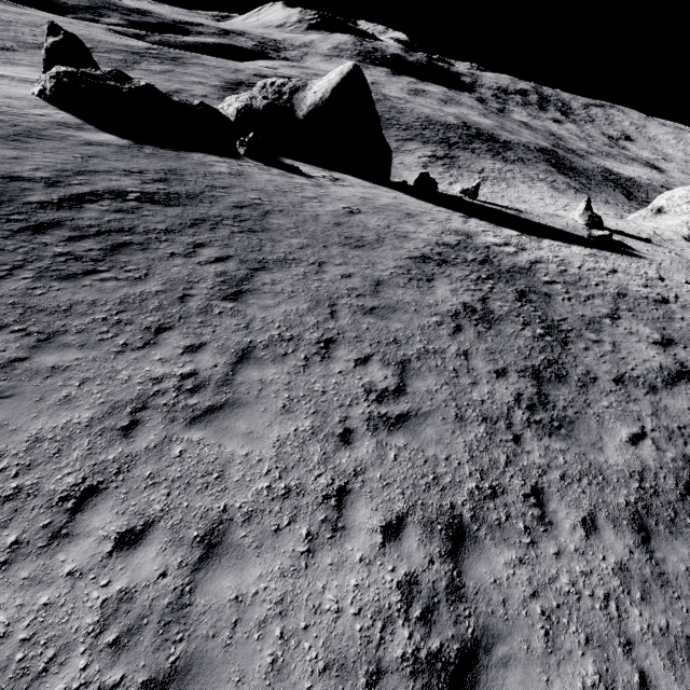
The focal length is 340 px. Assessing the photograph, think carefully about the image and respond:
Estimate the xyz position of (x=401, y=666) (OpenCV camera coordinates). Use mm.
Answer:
(768, 4365, 4680)

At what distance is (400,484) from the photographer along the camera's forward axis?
6676 mm

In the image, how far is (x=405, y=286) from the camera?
40.4ft

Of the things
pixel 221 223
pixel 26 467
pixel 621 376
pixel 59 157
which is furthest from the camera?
pixel 59 157

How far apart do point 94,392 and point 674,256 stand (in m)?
32.2

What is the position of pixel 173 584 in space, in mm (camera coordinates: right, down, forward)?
(-2412, 3365, 4840)

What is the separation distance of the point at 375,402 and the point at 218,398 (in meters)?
3.50

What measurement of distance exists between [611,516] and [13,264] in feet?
49.8

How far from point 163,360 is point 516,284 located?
13459 mm

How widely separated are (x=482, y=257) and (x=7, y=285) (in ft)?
54.4

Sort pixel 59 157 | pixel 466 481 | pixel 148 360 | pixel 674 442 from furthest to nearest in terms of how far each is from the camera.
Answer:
pixel 59 157, pixel 674 442, pixel 148 360, pixel 466 481

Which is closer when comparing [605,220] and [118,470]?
[118,470]

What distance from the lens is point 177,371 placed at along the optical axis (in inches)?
299

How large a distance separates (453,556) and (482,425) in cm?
324

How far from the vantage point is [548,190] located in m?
50.8

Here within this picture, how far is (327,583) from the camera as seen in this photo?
522cm

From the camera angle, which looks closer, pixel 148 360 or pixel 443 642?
pixel 443 642

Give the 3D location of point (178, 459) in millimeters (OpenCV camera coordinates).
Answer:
(-2974, 2050, 6160)

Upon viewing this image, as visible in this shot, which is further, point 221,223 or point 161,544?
point 221,223

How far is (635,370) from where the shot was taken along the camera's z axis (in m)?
11.4

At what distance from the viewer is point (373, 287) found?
11805 millimetres

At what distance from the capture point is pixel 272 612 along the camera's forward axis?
4.83 meters

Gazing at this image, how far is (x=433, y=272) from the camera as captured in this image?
13672 mm
